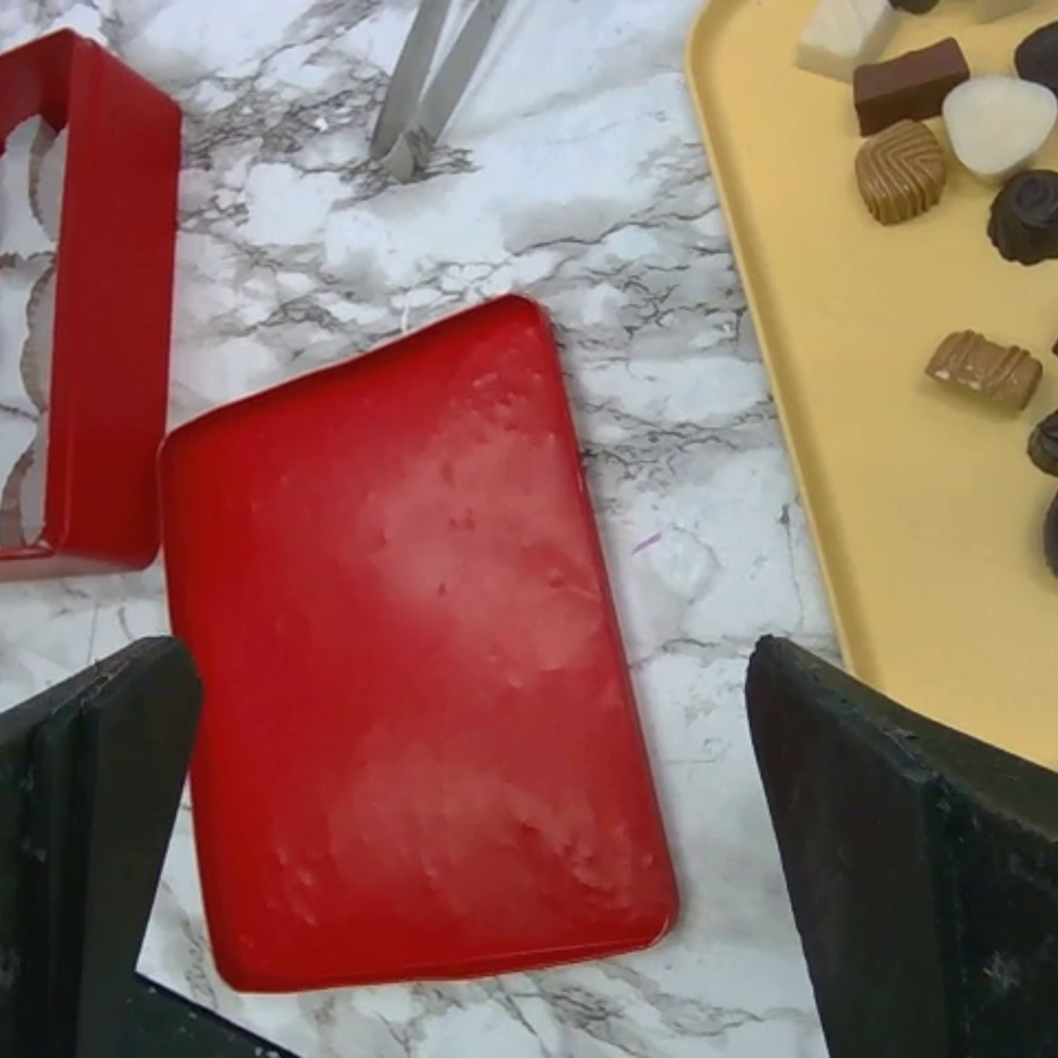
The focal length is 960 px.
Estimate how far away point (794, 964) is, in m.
0.313
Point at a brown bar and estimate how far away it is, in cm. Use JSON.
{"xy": [902, 87], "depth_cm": 31.5}
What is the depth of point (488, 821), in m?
0.362
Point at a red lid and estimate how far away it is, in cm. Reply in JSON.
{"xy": [428, 803], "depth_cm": 37.4}
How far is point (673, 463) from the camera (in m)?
0.354
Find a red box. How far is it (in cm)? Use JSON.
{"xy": [58, 78], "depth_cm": 47.7}
